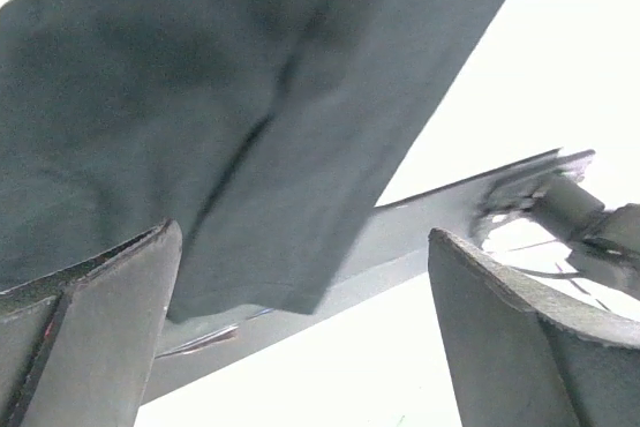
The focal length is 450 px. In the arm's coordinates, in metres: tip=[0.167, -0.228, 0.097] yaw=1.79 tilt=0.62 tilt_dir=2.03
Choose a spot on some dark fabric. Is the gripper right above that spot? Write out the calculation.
Dark fabric: pixel (231, 69)
Where the gripper would land: (195, 110)
Gap right in the picture ≈ 0.020 m
Gap up in the picture ≈ 0.015 m
Picture right, in the arm's axes = (cos(yaw), sin(yaw)) = (cos(1.79), sin(1.79)) = (-0.217, 0.976)
Picture up, in the arm's axes = (-sin(yaw), cos(yaw)) = (-0.976, -0.217)
Move = gap right · picture right + gap up · picture up = 0.020 · (-0.217, 0.976) + 0.015 · (-0.976, -0.217) = (-0.019, 0.016) m
Goal = tip + move = (0.167, -0.228) + (-0.019, 0.016) = (0.148, -0.212) m
Distance to move = √((-0.019)² + 0.016²) = 0.025 m
Lined up (within 0.02 m)? 0.025 ≥ 0.02, so no
